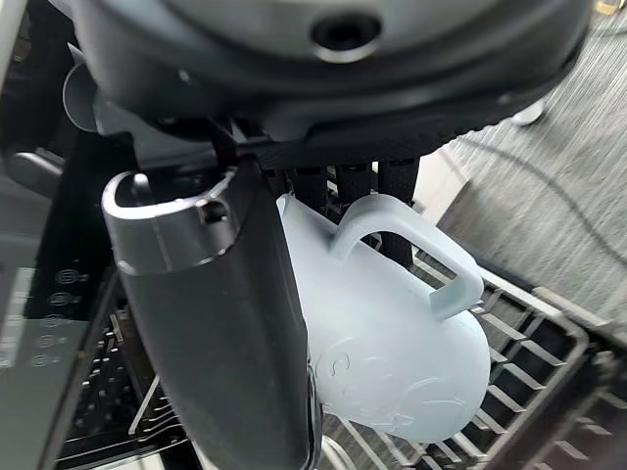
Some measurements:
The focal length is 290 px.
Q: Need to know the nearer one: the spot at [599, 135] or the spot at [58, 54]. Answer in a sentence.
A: The spot at [58, 54] is the nearer one.
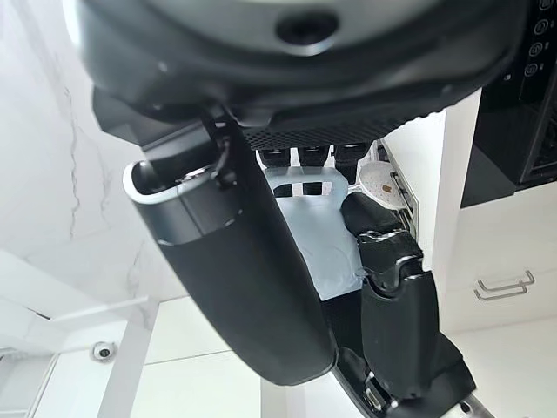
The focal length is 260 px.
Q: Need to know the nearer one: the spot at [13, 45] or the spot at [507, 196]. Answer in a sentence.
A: The spot at [507, 196] is the nearer one.
